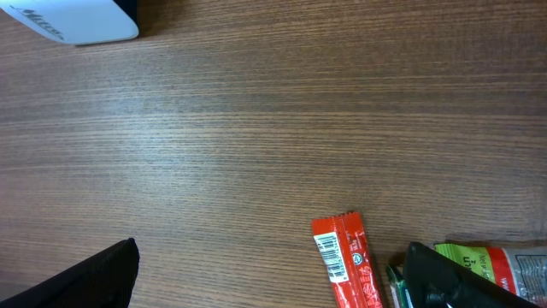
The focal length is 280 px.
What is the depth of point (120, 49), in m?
0.24
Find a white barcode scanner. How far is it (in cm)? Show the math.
Pixel: (78, 21)
Opposite edges: (21, 23), (138, 23)
Size in pixels = 138 - 21 = 117 px
Real size ≈ 8.9 cm
Depth = focal length · real size / size in pixels = 280 · 8.9 / 117 = 21.3 cm
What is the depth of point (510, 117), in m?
0.17
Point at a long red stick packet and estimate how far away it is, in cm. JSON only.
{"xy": [346, 260], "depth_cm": 18.6}
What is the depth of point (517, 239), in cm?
17.2
